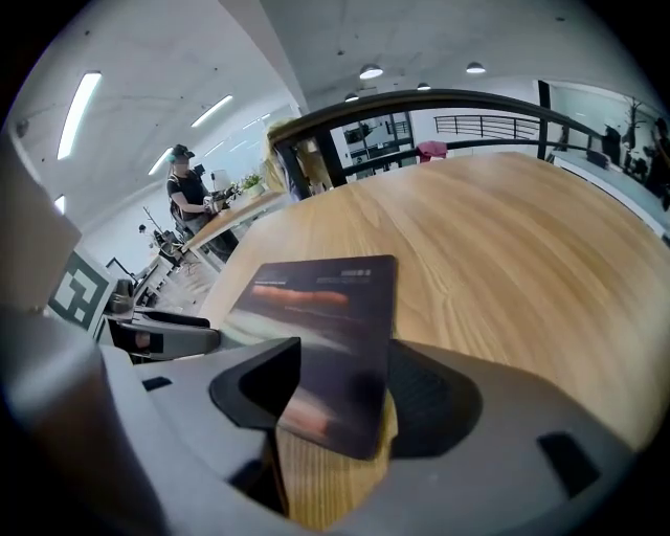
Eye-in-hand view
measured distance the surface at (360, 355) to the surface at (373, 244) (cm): 15.2
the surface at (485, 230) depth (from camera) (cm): 17.3
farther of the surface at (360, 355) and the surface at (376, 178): surface at (376, 178)
